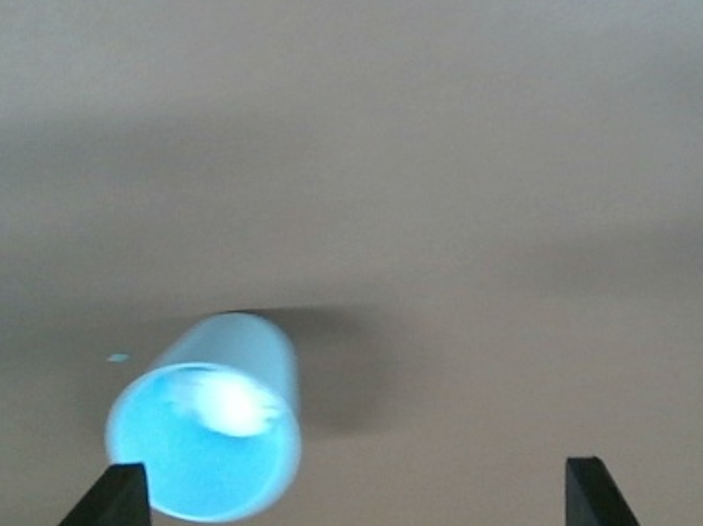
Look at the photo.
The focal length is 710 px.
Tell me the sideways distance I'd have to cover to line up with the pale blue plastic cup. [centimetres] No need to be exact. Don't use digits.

nine centimetres to the left

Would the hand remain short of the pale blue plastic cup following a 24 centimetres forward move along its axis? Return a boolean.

false

